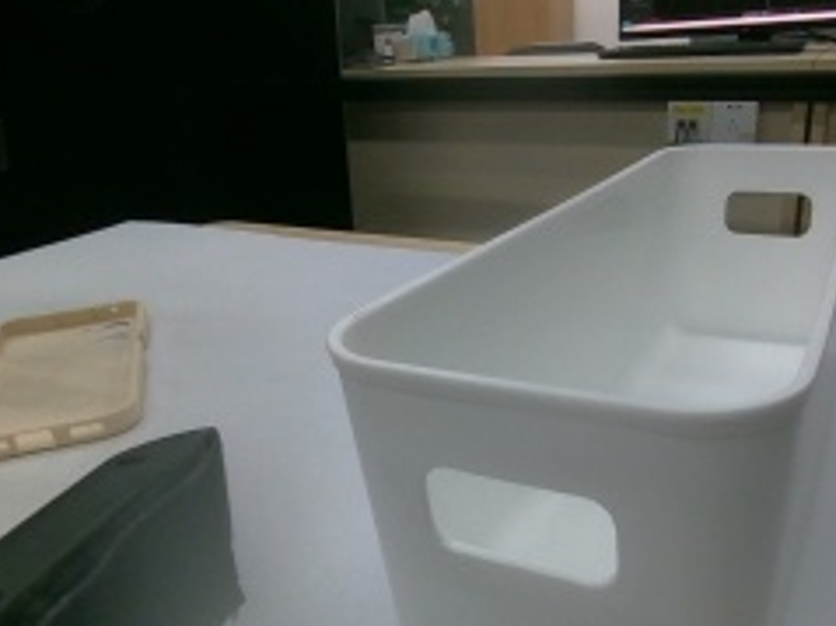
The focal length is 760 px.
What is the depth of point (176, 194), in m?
1.59
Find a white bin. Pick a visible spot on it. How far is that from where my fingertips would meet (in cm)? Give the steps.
Where the fingertips would meet: at (583, 448), depth: about 11.2 cm
White bin: at (634, 316), depth: about 34.4 cm
Forward = object depth - fingertip depth = 34.4 - 11.2 = 23.2 cm
Right of the fingertips: about 4.2 cm
Down from the fingertips: about -4.6 cm
Total distance = sqrt(forward^2 + right^2 + down^2) = sqrt(23.2^2 + 4.2^2 + (-4.6)^2) = 24.0 cm
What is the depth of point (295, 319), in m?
0.45
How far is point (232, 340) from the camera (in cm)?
42.9
